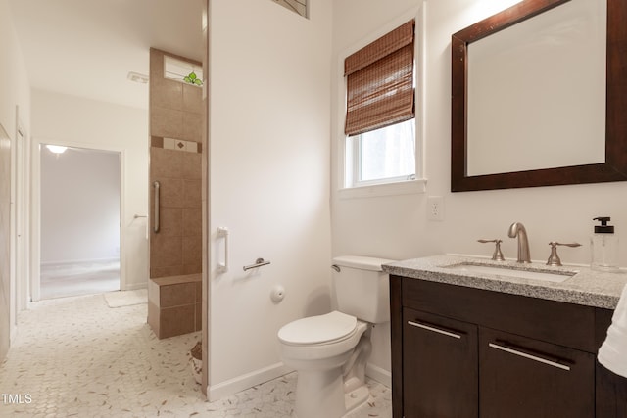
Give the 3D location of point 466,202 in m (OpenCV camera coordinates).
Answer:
(0.79, -0.04, 1.61)

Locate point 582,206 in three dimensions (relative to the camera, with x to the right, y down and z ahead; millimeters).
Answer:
(1067, -12, 1243)

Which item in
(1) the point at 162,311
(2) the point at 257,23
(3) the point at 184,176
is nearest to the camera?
(2) the point at 257,23

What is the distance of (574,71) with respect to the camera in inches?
50.0

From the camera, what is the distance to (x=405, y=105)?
1.88 m

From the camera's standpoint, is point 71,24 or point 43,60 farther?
point 43,60

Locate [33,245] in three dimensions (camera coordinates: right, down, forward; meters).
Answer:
(-3.50, 0.45, 3.92)

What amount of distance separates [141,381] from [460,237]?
7.04 feet

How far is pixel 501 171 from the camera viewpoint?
1484 millimetres

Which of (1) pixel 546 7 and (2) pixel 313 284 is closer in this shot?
(1) pixel 546 7

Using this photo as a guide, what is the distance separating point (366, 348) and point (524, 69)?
1.71 m

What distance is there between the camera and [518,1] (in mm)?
1430

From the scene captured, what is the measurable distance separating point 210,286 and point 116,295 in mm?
3142

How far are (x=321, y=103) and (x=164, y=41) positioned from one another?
193cm

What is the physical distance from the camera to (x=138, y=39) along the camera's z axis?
3.07 m

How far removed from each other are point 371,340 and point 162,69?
10.7 ft

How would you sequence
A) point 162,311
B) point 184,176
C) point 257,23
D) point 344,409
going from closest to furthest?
point 344,409, point 257,23, point 162,311, point 184,176

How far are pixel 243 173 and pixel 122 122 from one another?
367 centimetres

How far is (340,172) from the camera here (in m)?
2.34

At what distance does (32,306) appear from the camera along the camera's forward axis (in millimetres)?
3621

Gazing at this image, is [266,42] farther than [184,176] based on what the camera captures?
No

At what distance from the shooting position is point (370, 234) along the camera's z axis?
210 cm

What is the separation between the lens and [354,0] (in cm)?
224
